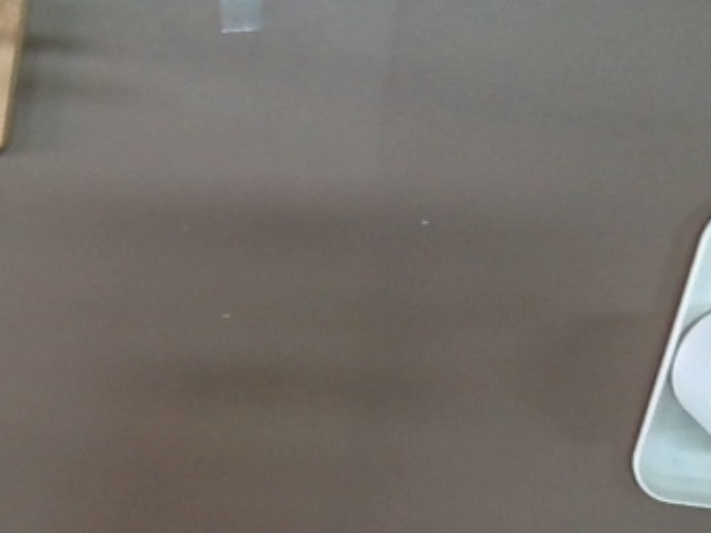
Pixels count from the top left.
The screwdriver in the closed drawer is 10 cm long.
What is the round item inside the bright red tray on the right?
The tray is white, not red.

I'm wondering how far the tray at <666, 465> is from pixel <3, 207>. (in cm) Tell me briefly.
Around 49.0 centimeters, point to point.

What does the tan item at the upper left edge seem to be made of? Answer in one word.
Wood

What's the range from the camera to pixel <320, 143>? (in cm) Tell me briefly.
52.4 centimeters or so.

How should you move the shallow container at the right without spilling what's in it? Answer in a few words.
Keep it level and move slowly.

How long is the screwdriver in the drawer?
The screwdriver is 10 cm long.

quick q: the tray at <666, 465> under 80 centimeters from the cam? Reply YES or NO.
YES

